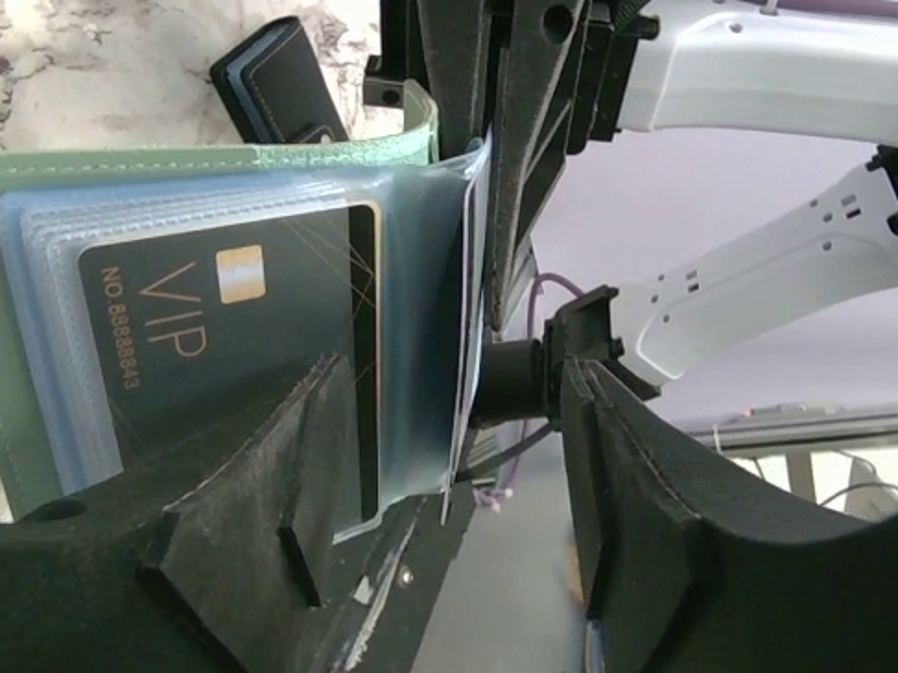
If the gripper needs to reach the dark VIP card at (205, 312), does it go right or left from the camera's viewpoint? Answer in JSON. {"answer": "left"}
If the card holder at (270, 82) slid sideways at a constant speed, which way, left or right, would get it out of the photo later? Answer in JSON. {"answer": "right"}
